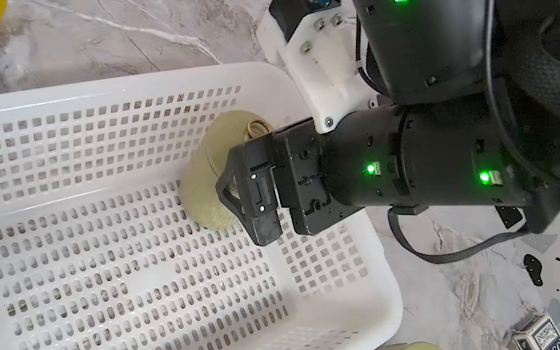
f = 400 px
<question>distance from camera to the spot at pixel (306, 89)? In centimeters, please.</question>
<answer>27.5 centimeters</answer>
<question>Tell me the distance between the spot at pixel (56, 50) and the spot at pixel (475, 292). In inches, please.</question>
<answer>23.3 inches</answer>
